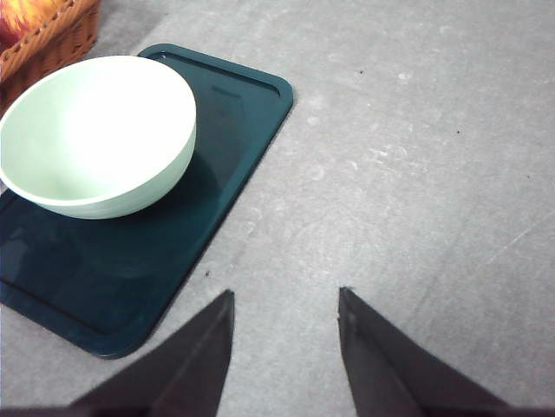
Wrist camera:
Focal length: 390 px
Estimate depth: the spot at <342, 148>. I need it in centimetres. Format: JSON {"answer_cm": 33.0}
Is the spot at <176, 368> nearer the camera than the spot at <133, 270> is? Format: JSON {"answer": true}
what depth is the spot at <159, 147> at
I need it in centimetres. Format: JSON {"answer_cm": 31.4}
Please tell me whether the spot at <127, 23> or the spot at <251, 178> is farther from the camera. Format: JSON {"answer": "spot at <127, 23>"}
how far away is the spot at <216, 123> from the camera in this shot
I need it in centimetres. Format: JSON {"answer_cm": 34.2}
